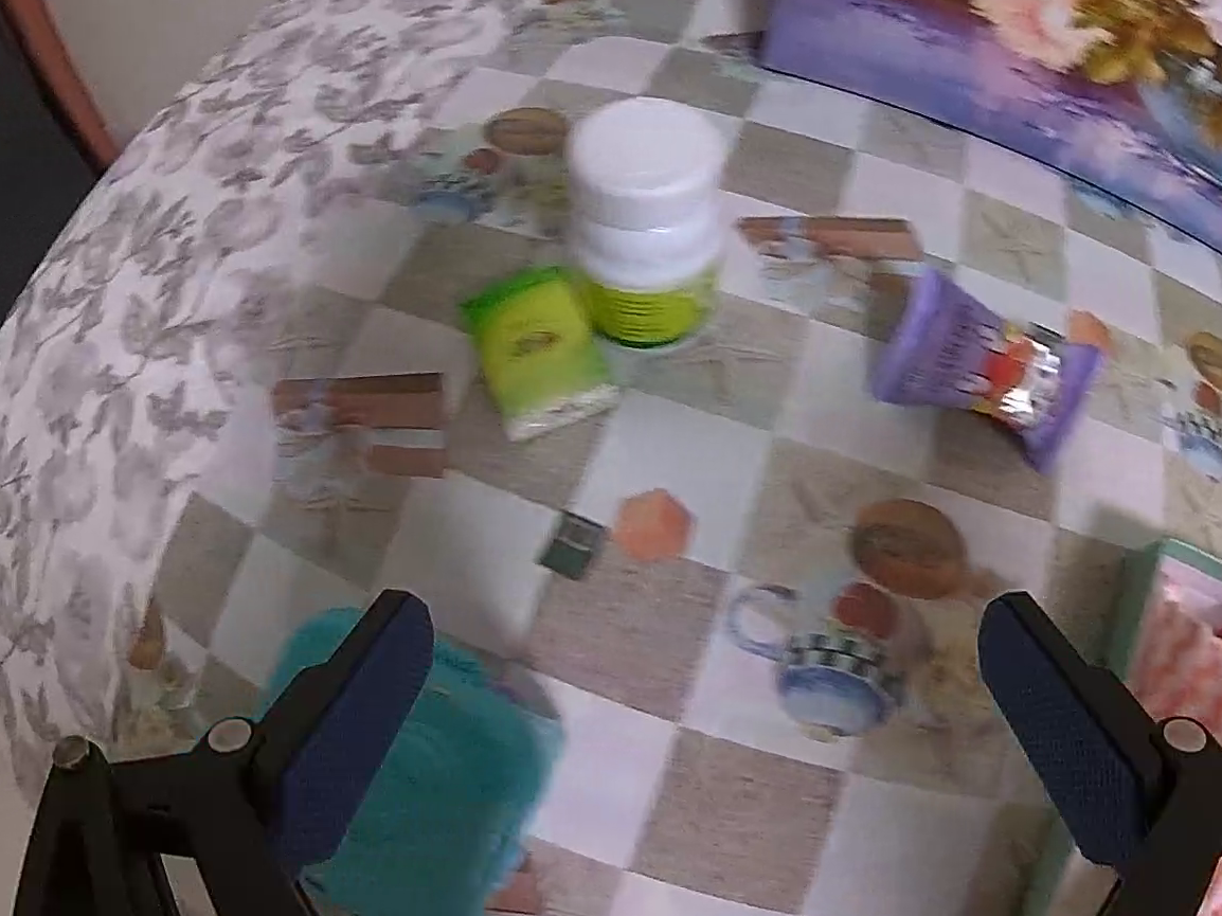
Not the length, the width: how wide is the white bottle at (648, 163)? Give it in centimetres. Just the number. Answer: 5.3
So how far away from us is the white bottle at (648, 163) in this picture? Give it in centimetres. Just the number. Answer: 19.4
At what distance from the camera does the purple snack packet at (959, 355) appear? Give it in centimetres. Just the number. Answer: 25.5
